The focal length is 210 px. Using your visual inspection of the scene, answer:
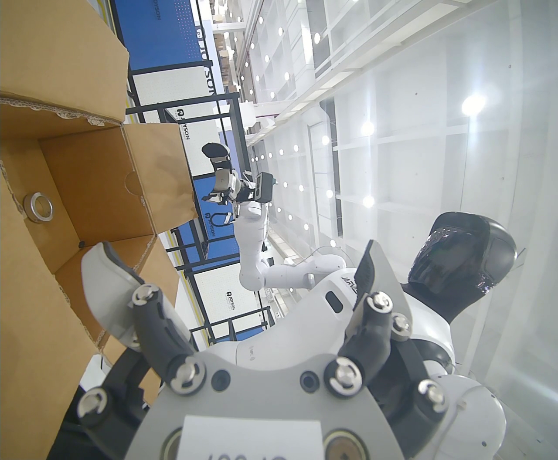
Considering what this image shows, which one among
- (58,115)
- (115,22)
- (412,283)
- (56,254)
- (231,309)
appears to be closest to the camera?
(58,115)

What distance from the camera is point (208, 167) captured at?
9.962ft

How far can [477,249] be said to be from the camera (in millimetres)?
418

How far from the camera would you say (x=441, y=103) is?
2.49 m

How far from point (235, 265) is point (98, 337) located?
11.082ft

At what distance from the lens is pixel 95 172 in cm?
38.6

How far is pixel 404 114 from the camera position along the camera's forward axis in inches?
118.75

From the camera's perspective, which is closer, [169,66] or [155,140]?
[155,140]

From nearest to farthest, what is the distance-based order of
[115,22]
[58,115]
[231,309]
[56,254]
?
1. [58,115]
2. [56,254]
3. [115,22]
4. [231,309]

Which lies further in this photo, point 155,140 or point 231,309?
point 231,309

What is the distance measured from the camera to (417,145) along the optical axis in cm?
295.7

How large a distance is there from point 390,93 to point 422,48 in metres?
0.69

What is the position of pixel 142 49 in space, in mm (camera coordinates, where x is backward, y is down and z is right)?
(-2361, -2236, -1504)

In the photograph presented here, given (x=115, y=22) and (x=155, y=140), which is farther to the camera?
(x=115, y=22)

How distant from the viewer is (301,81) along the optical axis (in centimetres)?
480.3

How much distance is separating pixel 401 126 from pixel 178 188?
380.0 cm

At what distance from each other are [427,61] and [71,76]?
3.84m

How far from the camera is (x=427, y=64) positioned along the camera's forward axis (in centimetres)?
248.9

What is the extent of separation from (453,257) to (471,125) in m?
2.97

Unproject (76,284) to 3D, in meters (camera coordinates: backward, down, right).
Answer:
(-0.294, 0.075, -0.281)

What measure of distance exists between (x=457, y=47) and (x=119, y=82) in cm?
355.6

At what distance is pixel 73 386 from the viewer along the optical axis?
0.15m

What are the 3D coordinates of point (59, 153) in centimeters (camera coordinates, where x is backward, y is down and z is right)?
(-35.8, -14.8, -38.0)
